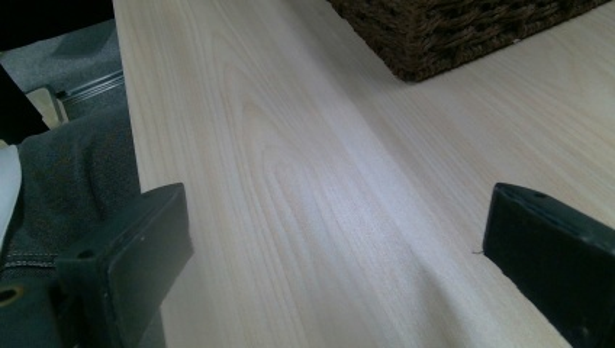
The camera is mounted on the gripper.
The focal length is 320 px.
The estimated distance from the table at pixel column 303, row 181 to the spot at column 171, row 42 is 0.16 meters.
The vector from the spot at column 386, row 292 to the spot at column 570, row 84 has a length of 0.16 meters.
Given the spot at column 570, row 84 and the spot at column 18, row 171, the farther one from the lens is the spot at column 18, row 171.
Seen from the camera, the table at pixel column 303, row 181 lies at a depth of 0.16 meters.
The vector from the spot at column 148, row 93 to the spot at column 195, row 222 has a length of 0.11 meters.
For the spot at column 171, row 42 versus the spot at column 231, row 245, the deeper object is the spot at column 171, row 42.
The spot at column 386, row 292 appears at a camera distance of 0.13 meters.
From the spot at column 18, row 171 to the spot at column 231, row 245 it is 0.23 meters.
